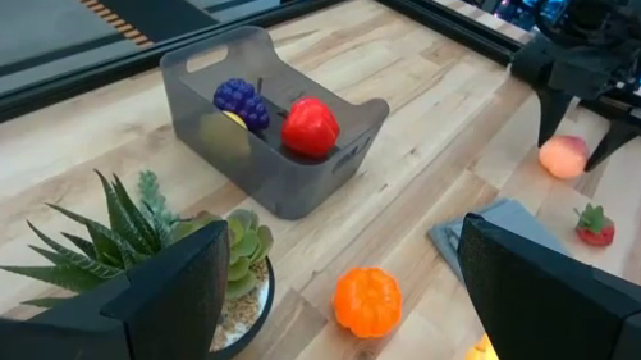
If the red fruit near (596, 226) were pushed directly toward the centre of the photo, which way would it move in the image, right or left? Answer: left
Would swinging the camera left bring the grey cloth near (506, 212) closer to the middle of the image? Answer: no
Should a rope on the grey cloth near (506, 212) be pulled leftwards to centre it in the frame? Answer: yes
